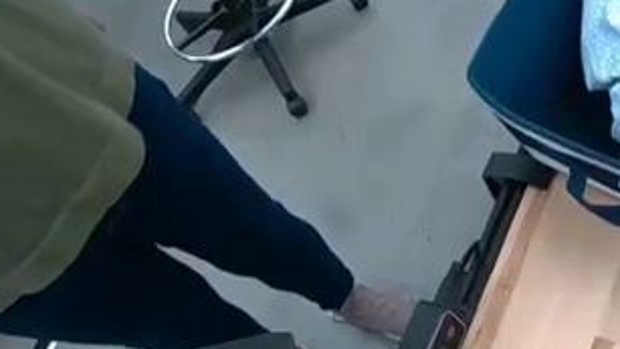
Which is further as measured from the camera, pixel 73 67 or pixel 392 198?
pixel 392 198

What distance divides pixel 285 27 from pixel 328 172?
60.9 centimetres

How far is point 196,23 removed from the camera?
7.119ft

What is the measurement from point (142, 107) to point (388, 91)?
1086 millimetres

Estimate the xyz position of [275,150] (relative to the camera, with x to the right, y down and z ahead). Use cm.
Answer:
(-8.9, -6.5, 193.6)

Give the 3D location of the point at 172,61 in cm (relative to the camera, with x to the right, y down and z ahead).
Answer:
(-43.0, -35.9, 229.8)

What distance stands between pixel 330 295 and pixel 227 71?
1.047m

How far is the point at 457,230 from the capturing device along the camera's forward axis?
151.3 centimetres

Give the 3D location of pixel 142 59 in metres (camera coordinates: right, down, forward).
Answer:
(-0.545, -0.377, 2.395)

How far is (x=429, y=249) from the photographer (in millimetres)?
1526

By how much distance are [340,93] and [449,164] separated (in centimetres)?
44.5

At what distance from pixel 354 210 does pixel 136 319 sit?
0.841m

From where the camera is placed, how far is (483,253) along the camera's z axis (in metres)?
0.537

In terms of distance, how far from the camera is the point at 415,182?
1643 mm

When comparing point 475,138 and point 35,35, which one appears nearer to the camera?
point 35,35

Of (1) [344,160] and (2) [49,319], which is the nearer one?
(2) [49,319]

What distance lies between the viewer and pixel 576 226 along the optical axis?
50.8 cm

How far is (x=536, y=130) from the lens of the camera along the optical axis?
17.25 inches

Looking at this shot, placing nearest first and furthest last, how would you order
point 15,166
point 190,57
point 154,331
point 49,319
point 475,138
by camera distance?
point 15,166 → point 49,319 → point 154,331 → point 475,138 → point 190,57

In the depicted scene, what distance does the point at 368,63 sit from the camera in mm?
1930

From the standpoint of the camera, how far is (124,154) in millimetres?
777

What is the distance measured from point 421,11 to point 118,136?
135.0 cm

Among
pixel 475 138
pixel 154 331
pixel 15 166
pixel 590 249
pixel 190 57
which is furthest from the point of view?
pixel 190 57
